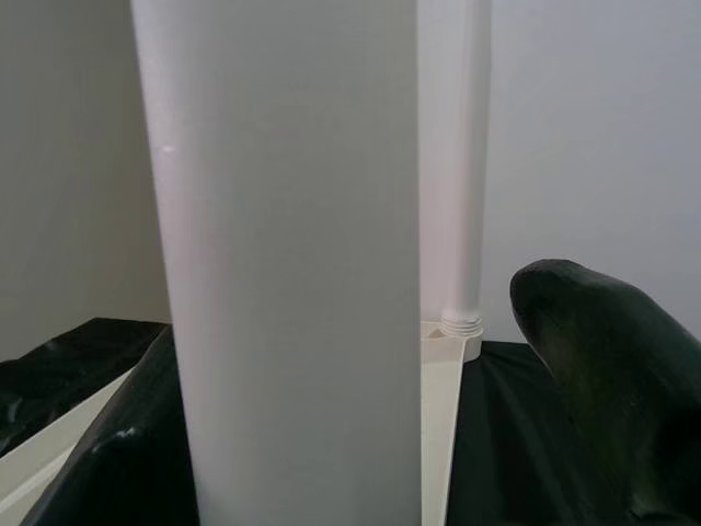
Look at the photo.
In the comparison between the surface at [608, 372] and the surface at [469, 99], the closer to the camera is the surface at [608, 372].
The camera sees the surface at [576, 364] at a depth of 2.9 in.
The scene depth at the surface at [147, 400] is 2.4 in.
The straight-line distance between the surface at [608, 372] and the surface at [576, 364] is 0.3 in.
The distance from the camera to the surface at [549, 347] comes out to 3.3 in.
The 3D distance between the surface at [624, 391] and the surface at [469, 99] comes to 22.0 in.
